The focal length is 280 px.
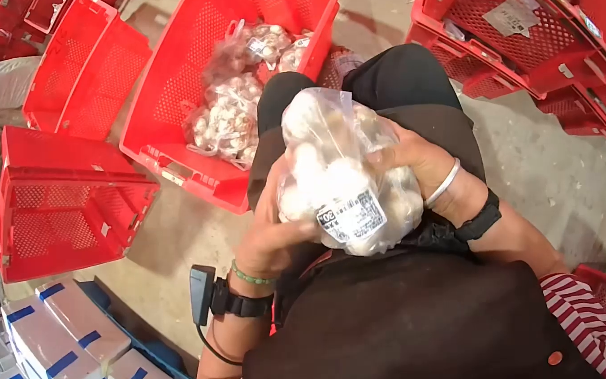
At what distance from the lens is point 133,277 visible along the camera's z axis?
99.1cm

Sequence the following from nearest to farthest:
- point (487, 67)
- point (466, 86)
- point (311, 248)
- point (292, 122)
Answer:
1. point (292, 122)
2. point (311, 248)
3. point (487, 67)
4. point (466, 86)

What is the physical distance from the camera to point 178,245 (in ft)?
3.140

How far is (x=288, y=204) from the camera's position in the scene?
0.270 metres

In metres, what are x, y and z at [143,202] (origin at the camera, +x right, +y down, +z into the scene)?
(-0.610, 0.060, 0.931)

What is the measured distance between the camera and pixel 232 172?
0.825 m

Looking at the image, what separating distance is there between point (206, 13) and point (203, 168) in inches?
18.81

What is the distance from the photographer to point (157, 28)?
89.9cm

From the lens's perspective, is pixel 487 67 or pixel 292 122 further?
pixel 487 67

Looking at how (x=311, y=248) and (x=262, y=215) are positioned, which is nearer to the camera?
(x=262, y=215)

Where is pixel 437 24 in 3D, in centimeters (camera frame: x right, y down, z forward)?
(31.7, -37.4, 49.6)

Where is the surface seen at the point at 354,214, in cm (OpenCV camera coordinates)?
(4.6, 2.3, 24.4)

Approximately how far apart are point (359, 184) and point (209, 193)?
0.443 meters

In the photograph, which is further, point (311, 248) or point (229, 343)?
point (311, 248)

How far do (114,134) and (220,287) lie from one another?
103.0 cm

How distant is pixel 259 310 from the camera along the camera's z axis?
29.8cm

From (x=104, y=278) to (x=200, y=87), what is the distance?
3.240 ft

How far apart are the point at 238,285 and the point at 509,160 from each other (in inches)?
38.20

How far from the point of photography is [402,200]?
25.9 cm

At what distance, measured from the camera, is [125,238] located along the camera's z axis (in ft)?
3.098

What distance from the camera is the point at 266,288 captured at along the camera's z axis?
307 mm

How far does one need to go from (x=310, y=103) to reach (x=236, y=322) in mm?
259

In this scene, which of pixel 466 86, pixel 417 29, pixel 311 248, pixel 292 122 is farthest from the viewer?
pixel 466 86
